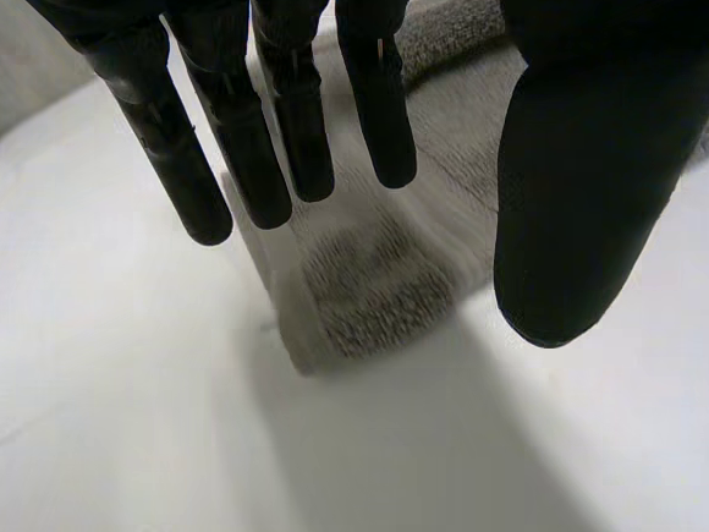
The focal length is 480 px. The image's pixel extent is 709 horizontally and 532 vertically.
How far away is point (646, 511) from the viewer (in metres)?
0.130

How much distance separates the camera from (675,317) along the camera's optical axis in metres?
0.162

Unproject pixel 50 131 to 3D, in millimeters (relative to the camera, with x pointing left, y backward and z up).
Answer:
(358, -575, 159)

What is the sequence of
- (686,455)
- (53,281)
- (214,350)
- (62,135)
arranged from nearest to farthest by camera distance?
(686,455)
(214,350)
(53,281)
(62,135)

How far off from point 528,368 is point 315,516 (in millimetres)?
90

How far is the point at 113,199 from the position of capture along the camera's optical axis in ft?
1.271

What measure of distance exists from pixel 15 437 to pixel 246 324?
0.130 metres

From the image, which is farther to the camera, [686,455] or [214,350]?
[214,350]

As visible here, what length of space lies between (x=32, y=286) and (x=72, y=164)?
184mm

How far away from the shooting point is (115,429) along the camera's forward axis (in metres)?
0.220

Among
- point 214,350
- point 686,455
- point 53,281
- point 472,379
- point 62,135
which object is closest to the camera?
point 686,455

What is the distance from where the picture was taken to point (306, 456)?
17.7cm

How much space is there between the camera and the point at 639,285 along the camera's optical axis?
6.90 inches

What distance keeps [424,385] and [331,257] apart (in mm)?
84

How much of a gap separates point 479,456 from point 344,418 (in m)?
0.053

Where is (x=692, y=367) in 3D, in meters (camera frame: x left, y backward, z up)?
(-0.109, -0.150, -0.033)

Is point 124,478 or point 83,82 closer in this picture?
point 124,478

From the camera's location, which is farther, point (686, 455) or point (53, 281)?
point (53, 281)

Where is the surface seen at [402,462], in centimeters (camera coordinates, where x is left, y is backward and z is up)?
(-1.7, -16.3, -6.8)

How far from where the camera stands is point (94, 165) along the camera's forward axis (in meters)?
0.451

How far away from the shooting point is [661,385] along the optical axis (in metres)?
0.150

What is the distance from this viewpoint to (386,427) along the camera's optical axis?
173 mm

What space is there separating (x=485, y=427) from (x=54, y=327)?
26.4cm
